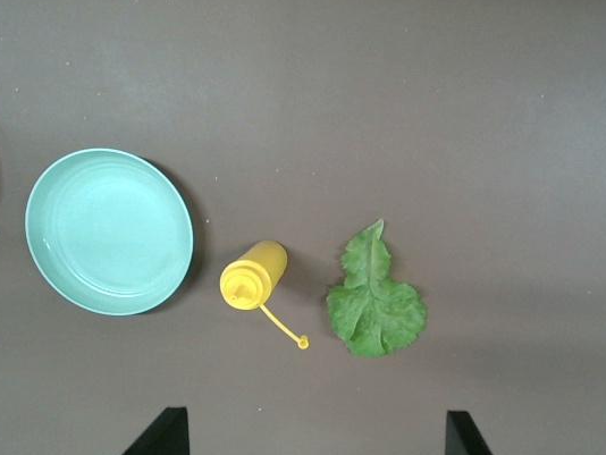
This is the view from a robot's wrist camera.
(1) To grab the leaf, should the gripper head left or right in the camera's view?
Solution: right
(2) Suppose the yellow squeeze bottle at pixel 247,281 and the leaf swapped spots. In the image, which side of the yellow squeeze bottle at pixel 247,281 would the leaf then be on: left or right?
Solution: left
